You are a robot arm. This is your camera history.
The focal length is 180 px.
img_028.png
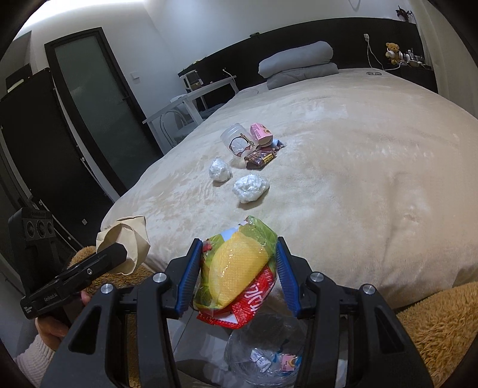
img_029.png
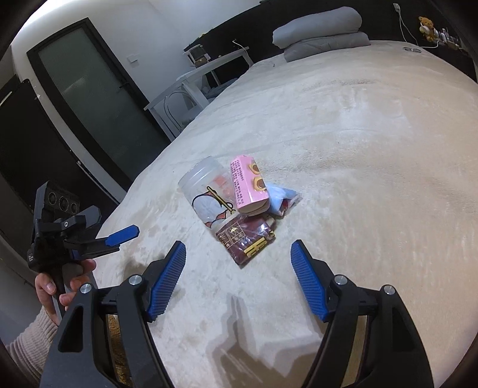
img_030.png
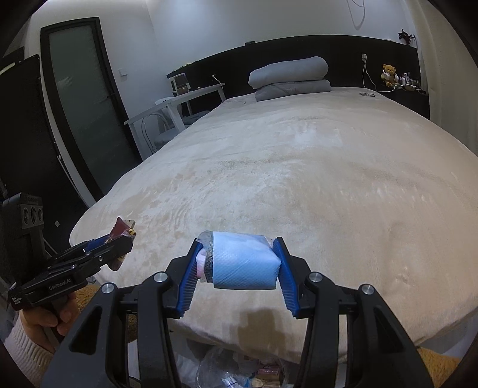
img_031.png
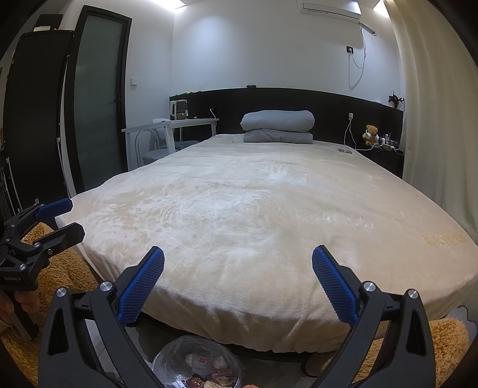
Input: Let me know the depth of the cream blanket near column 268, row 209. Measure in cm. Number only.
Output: 43.4
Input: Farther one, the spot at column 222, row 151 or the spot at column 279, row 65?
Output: spot at column 279, row 65
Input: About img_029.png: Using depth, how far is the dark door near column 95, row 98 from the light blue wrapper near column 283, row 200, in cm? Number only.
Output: 164.8
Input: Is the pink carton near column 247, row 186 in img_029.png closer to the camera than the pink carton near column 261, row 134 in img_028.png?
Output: yes
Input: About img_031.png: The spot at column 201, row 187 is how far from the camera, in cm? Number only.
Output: 57.0
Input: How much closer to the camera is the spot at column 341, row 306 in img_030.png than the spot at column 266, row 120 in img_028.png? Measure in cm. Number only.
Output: 53.6
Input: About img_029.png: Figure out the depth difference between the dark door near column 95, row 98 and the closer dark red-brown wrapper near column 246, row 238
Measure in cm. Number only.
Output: 80.3
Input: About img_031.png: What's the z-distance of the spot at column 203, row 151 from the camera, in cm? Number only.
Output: 117.7
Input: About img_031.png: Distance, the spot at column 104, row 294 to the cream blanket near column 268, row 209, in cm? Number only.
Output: 39.8
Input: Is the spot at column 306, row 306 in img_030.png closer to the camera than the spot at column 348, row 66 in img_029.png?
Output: yes
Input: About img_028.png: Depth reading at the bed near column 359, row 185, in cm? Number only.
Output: 24.3
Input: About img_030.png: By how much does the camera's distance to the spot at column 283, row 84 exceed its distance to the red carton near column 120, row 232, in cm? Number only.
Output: 107.1
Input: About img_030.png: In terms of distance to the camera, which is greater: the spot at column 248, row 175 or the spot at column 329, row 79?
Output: spot at column 329, row 79
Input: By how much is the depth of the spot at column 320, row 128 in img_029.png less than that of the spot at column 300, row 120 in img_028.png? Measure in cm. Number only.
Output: 20.1
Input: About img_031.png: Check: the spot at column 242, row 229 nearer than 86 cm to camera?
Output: yes
